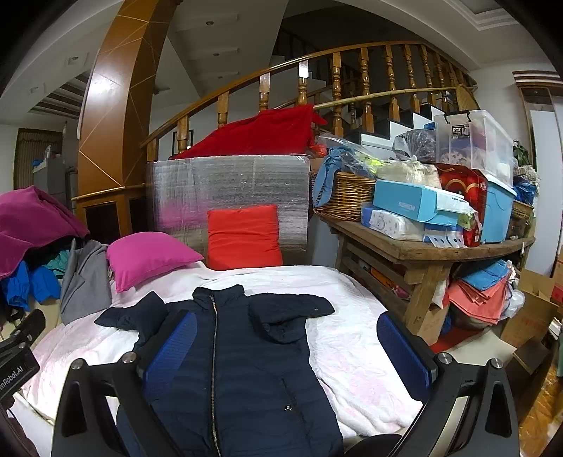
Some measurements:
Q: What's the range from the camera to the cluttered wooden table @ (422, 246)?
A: 61.6 cm
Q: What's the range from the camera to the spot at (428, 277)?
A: 67.9 cm
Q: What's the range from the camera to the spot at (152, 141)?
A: 108.1 cm
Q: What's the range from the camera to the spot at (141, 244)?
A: 77.1 cm
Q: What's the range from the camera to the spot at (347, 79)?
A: 232.8 cm
